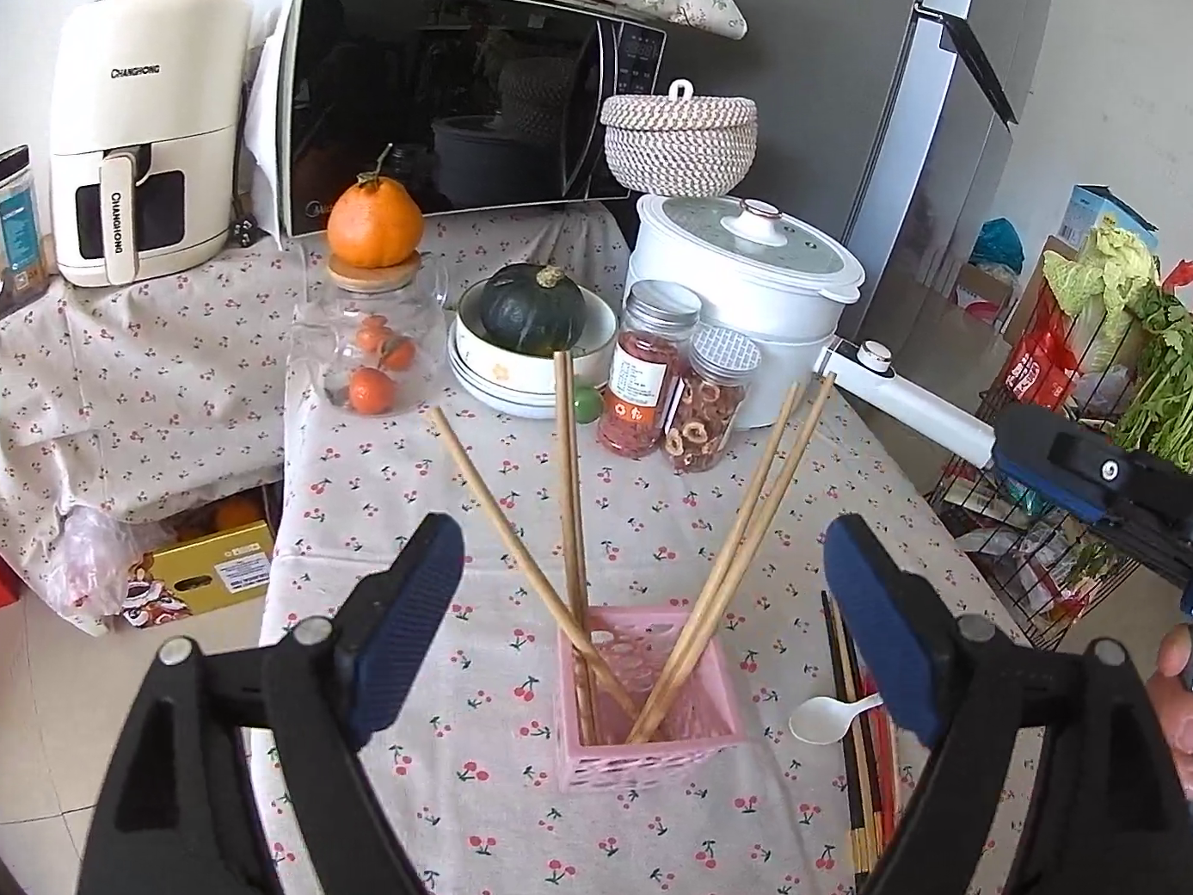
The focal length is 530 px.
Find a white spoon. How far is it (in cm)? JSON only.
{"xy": [825, 719], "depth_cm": 28.7}
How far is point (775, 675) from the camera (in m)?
0.316
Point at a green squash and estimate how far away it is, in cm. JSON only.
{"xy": [533, 311], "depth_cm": 44.9}
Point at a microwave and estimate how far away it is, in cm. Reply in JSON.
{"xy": [485, 83], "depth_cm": 47.1}
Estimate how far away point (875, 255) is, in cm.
65.7
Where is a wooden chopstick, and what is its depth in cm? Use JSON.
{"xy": [557, 611], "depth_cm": 20.2}
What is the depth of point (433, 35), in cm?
39.6
